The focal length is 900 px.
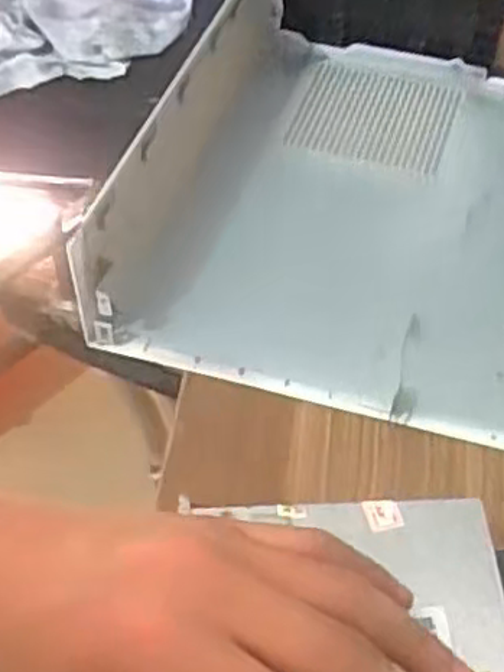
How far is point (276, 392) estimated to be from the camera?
1.518ft

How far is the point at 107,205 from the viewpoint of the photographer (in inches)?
18.01

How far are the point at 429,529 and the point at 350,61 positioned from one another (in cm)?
44.2

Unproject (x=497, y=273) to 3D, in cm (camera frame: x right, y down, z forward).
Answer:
(14.3, -3.4, 53.4)

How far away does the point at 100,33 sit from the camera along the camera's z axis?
1096 mm

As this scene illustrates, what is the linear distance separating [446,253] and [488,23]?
0.686ft

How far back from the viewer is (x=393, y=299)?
0.577m

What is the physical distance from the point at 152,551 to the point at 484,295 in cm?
33.0

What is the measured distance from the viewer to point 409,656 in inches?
9.94

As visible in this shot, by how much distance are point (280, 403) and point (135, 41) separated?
30.28 inches

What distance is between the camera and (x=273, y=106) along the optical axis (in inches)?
25.44

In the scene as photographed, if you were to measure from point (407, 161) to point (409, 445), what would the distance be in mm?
226

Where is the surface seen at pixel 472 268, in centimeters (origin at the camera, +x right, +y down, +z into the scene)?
(13.0, -3.8, 54.1)

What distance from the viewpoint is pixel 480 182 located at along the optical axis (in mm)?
583

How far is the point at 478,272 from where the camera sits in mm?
539

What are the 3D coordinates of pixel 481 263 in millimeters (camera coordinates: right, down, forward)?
(136, -41, 545)

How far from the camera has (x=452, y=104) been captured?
2.139ft
